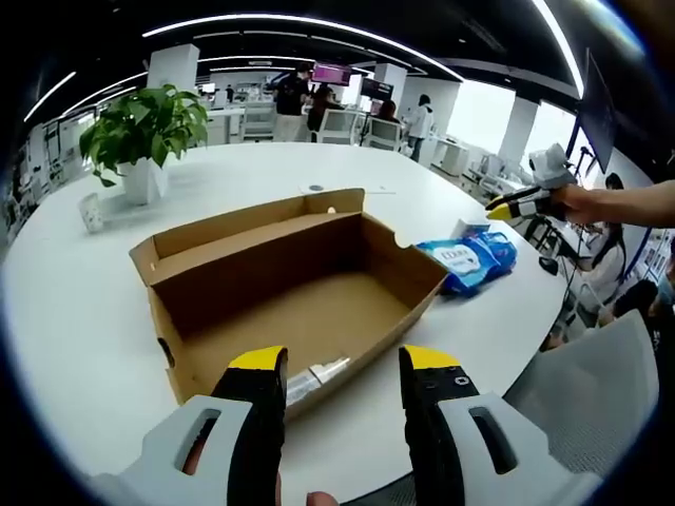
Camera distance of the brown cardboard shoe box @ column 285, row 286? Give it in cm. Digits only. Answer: 28.9
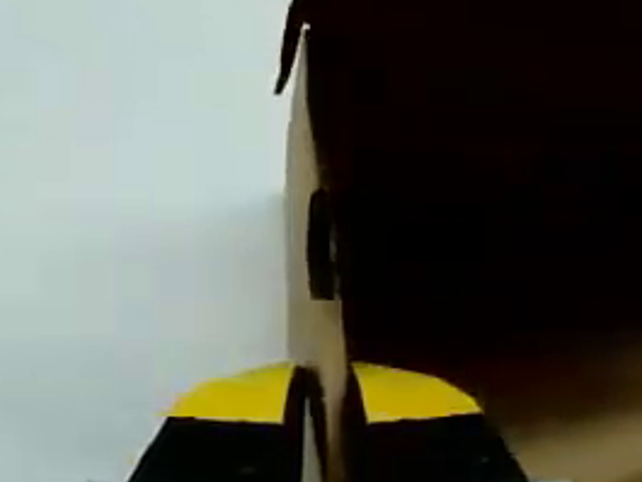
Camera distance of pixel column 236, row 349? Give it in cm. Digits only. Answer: 18.9
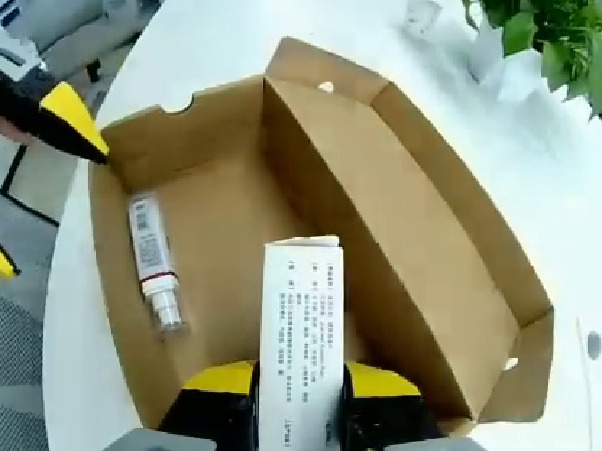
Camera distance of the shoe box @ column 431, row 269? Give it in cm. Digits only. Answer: 18.4
